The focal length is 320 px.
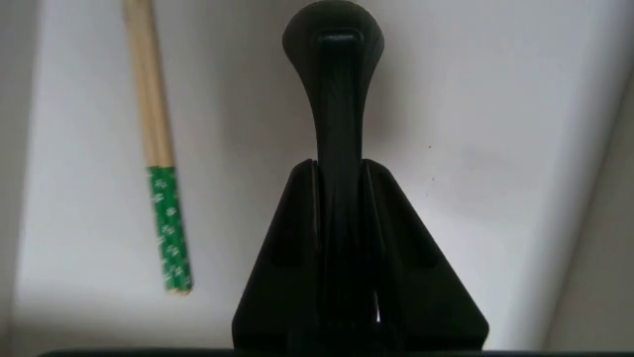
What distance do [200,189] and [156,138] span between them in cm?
3.9

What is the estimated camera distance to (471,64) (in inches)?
6.65

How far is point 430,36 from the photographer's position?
166 millimetres

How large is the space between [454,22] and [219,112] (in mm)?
135

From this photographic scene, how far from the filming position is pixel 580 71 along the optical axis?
167 mm

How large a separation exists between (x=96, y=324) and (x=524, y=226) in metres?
0.296

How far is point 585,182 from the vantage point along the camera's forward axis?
7.28 inches

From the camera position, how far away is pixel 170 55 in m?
0.176

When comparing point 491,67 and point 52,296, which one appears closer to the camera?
point 491,67

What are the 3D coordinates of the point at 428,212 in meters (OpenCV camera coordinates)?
(0.067, 0.021, 0.193)

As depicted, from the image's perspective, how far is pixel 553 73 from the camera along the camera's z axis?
168mm

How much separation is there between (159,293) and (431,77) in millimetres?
220

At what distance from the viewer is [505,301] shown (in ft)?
0.685

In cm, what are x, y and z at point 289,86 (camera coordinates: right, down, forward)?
(-1.4, -5.0, 17.8)

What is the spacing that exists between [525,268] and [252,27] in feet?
0.710

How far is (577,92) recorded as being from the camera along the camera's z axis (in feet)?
0.560

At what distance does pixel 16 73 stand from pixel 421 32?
0.218 meters

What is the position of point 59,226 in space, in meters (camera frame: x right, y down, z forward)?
(-0.166, 0.031, 0.207)

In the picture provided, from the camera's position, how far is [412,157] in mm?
185

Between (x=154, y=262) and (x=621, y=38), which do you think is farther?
(x=154, y=262)
